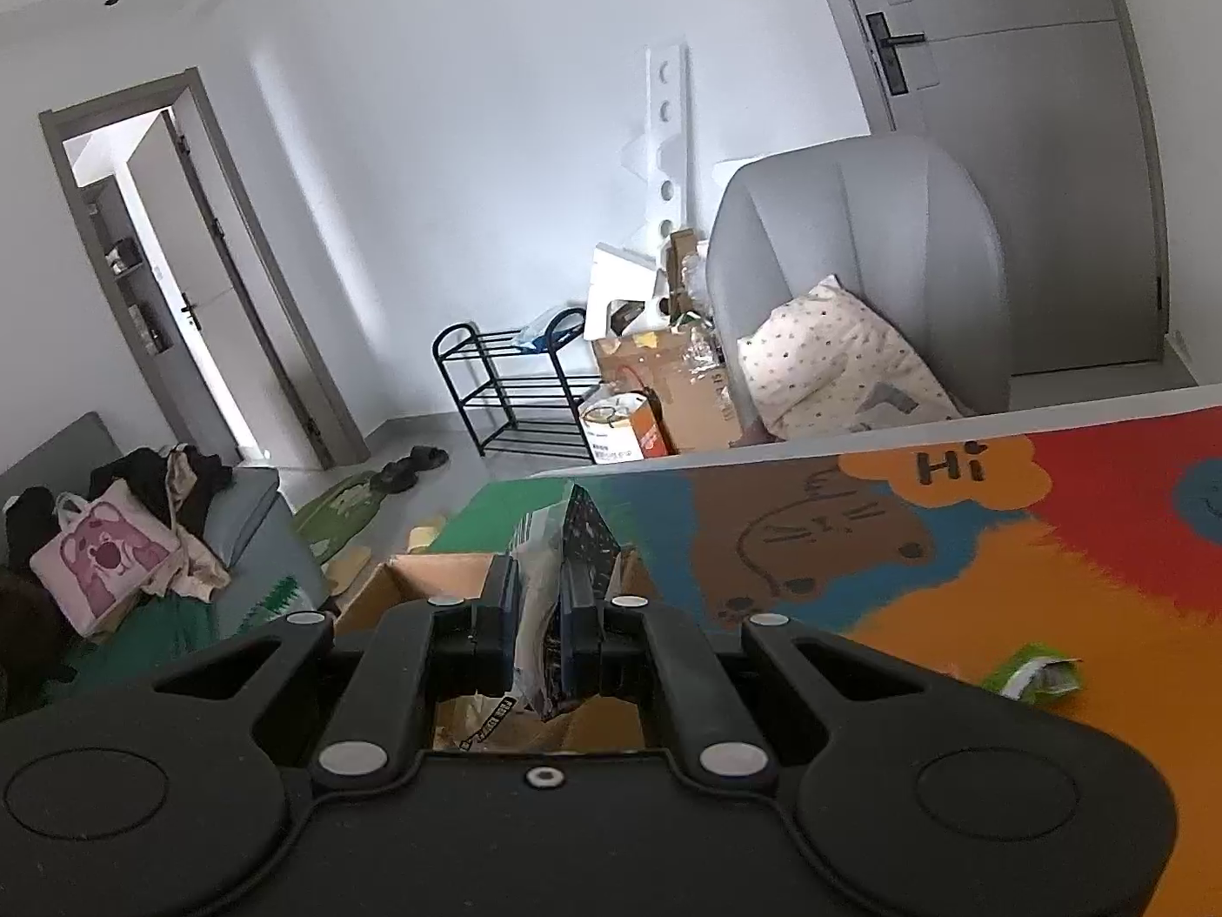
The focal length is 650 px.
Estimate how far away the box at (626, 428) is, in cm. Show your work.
Real span: about 21.3 cm
Edges: (588, 441), (656, 419)
Apparent span = sqrt((656 - 588)^2 + (441 - 419)^2) = 71 px
Distance from the camera = focal length * real span / apparent span = 650 * 21.3 / 71 = 195.0 cm
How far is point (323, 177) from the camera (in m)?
2.587
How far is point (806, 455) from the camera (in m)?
0.498
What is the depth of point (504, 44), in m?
1.921
